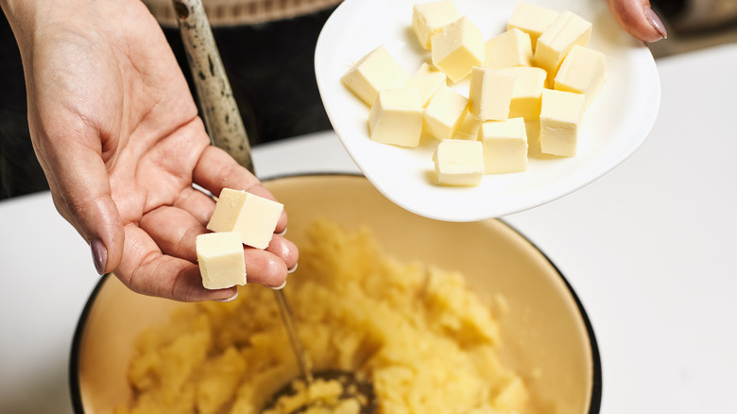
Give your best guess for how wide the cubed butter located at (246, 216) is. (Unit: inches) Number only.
0.7

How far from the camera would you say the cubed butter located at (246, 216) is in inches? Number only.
13.0

